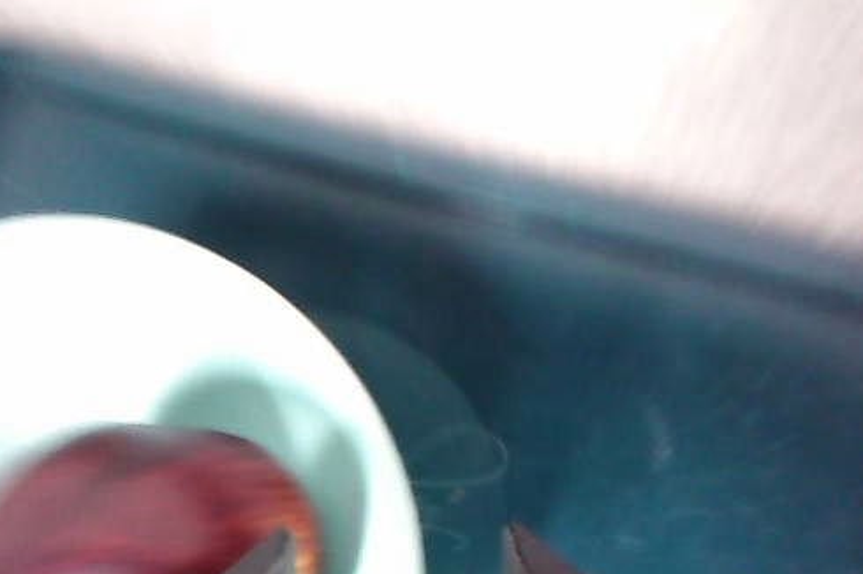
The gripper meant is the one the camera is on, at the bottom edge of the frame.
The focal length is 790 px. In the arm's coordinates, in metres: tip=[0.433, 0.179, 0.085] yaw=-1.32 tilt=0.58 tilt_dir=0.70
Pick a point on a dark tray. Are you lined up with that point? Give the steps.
Dark tray: pixel (700, 400)
Spot straight below the gripper: (400, 554)
Offset right in the picture ≈ 0.050 m
Offset up in the picture ≈ 0.029 m
Picture right, in the arm's axes = (cos(yaw), sin(yaw)) = (cos(-1.32), sin(-1.32)) = (0.248, -0.969)
Picture up, in the arm's axes = (-sin(yaw), cos(yaw)) = (0.969, 0.248)
Move = offset right × picture right + offset up × picture up = 0.050 × (0.248, -0.969) + 0.029 × (0.969, 0.248) = (0.041, -0.041) m
Goal = tip + move = (0.433, 0.179) + (0.041, -0.041) = (0.474, 0.138) m
Length of the move = √(0.041² + (-0.041)²) = 0.058 m
Lined up (within 0.02 m)? 0.058 ≥ 0.02, so no
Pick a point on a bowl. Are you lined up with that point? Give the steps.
Bowl: pixel (25, 331)
Spot straight below the gripper: (400, 554)
Offset right in the picture ≈ -0.076 m
Offset up in the picture ≈ 0.039 m
Picture right, in the arm's axes = (cos(yaw), sin(yaw)) = (cos(-1.32), sin(-1.32)) = (0.248, -0.969)
Picture up, in the arm's axes = (-sin(yaw), cos(yaw)) = (0.969, 0.248)
Move = offset right × picture right + offset up × picture up = -0.076 × (0.248, -0.969) + 0.039 × (0.969, 0.248) = (0.019, 0.083) m
Goal = tip + move = (0.433, 0.179) + (0.019, 0.083) = (0.452, 0.262) m
Length of the move = √(0.019² + 0.083²) = 0.085 m
Lined up (within 0.02 m)? 0.085 ≥ 0.02, so no
